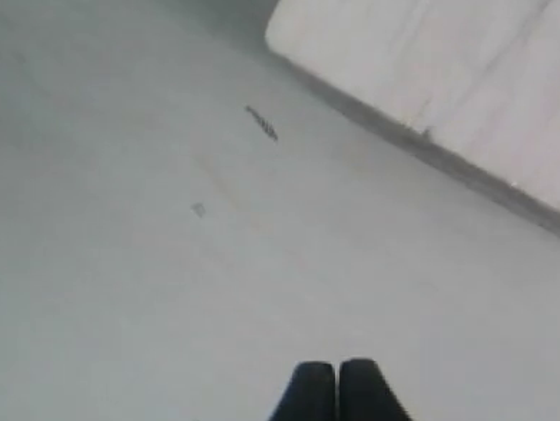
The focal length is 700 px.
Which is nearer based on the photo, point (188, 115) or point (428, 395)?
point (428, 395)

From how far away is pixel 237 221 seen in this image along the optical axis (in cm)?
21.6

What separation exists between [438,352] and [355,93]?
0.330 ft

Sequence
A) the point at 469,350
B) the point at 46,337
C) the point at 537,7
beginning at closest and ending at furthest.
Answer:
the point at 537,7 → the point at 469,350 → the point at 46,337

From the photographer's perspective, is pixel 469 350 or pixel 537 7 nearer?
pixel 537 7

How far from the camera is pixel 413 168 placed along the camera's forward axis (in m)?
0.20

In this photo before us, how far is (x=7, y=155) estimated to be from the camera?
24.3cm

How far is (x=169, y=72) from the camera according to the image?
0.23 metres

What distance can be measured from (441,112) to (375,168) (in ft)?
0.29

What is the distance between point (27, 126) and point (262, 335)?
0.347ft

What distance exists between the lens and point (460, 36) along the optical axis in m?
0.12

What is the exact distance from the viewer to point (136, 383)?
8.83 inches

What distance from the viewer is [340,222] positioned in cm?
20.6

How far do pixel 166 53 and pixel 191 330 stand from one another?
0.09 meters

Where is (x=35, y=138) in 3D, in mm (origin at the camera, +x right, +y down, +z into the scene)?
(-80, -24, 240)

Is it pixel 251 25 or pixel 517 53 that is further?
pixel 251 25

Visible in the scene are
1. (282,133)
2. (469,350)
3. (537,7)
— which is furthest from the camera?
(282,133)

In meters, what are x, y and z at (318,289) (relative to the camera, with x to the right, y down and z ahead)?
(0.011, 0.023, 0.207)

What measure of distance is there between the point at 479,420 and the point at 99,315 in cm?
12.1

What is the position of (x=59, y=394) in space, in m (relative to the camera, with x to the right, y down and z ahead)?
(-0.071, 0.059, 0.233)

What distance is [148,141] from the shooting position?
22.7 centimetres

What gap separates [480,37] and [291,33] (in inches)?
1.28

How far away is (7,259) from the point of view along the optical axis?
241mm
